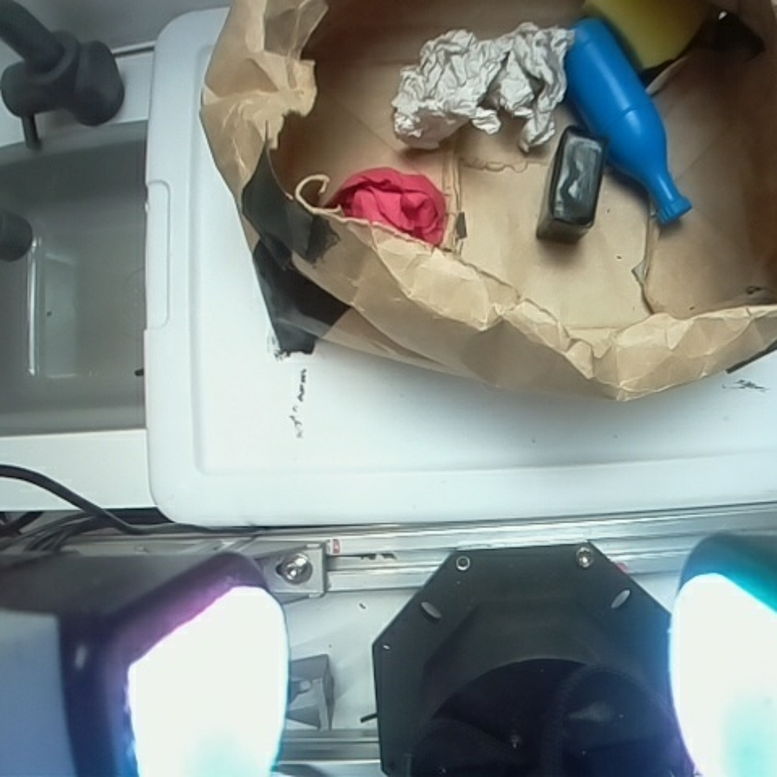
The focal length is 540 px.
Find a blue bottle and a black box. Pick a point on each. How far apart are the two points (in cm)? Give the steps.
Blue bottle: pixel (624, 110), depth ≈ 26.2 cm
Black box: pixel (575, 182), depth ≈ 25.0 cm
Gap across the image ≈ 5.1 cm
Depth gap = 26.2 − 25.0 = 1.2 cm
Total distance = √(gap across the image² + depth gap²) = √(5.1² + 1.2²) = 5.2 cm
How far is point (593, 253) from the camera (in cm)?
28.3
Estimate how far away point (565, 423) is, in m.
0.274
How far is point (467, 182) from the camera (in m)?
0.287
